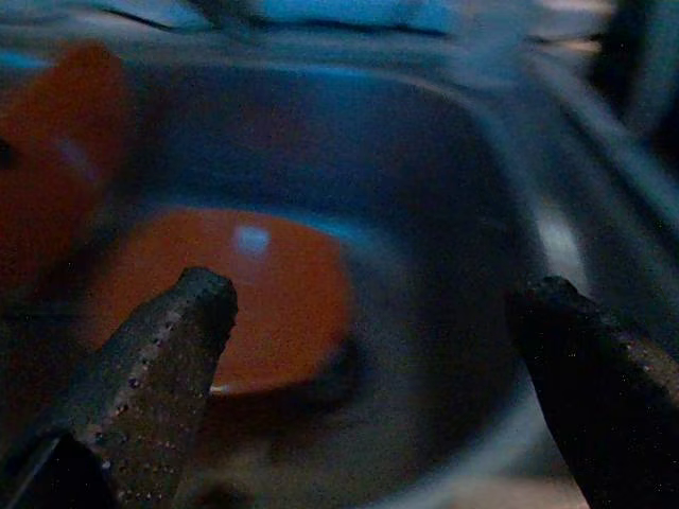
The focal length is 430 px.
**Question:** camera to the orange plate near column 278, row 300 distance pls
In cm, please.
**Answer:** 34.7 cm

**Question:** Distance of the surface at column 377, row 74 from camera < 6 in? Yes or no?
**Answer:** no

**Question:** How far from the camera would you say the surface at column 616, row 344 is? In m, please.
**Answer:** 0.067 m

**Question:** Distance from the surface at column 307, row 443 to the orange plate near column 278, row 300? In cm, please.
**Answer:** 11.1 cm

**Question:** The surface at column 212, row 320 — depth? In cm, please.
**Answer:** 8.9 cm

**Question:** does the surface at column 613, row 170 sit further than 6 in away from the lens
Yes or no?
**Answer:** yes

